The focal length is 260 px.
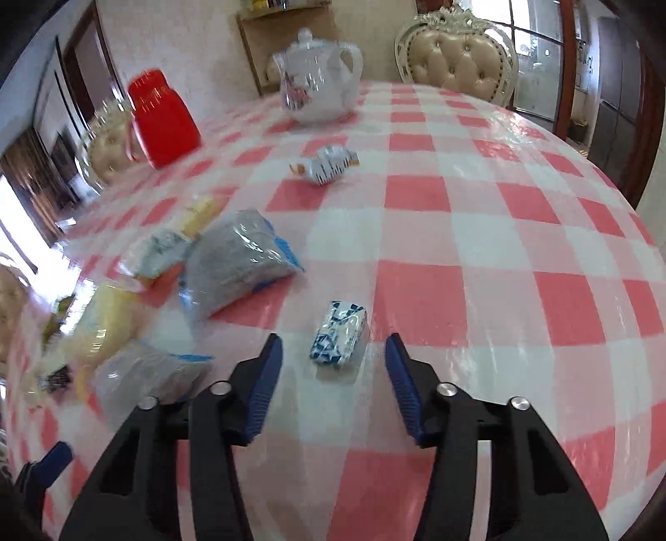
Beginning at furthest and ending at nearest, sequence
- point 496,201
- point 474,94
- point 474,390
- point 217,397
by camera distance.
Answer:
point 474,94, point 496,201, point 474,390, point 217,397

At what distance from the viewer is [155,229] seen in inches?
10.33

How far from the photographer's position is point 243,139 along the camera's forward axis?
1.327 ft

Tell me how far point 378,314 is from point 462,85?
1.081 meters

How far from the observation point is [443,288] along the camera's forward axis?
0.145 m

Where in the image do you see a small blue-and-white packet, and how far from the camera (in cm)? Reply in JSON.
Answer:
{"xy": [339, 337], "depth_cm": 12.2}

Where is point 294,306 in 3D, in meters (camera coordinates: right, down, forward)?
(-0.025, 0.018, 0.157)

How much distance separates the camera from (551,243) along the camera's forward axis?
148mm

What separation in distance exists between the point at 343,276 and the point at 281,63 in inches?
16.24

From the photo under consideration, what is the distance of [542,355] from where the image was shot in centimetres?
10.4

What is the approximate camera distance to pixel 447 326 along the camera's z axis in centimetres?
13.0

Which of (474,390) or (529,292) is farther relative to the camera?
(529,292)

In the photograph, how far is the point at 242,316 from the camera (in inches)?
6.23

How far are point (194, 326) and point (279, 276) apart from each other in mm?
73

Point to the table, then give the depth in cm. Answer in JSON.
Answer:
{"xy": [499, 249], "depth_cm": 15.5}

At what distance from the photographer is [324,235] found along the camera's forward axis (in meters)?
0.192

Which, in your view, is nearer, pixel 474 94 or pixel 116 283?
pixel 116 283

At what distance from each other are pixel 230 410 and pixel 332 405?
0.196 feet

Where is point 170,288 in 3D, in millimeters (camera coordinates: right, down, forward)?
(-142, 10, 188)
